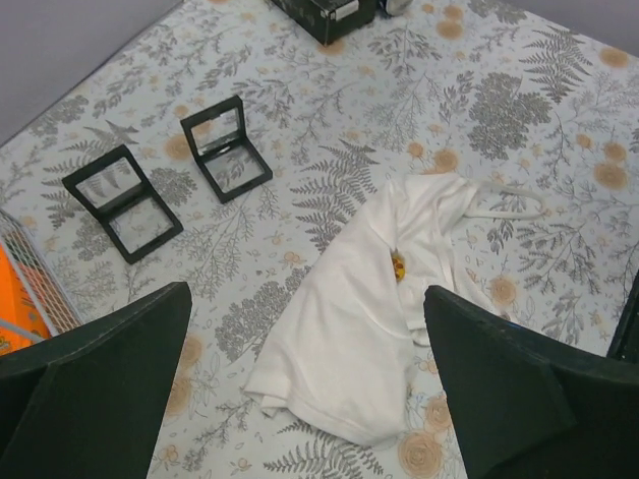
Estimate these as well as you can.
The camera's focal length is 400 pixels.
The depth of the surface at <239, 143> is 492 mm.
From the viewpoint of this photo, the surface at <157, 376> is 116 mm away.
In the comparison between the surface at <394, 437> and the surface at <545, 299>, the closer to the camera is the surface at <394, 437>.
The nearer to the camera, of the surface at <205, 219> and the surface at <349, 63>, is the surface at <205, 219>.
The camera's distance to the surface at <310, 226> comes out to 451 mm.
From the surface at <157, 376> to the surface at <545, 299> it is 423 mm.
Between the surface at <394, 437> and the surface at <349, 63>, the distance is 474 mm.
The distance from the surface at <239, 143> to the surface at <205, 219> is 108 mm.
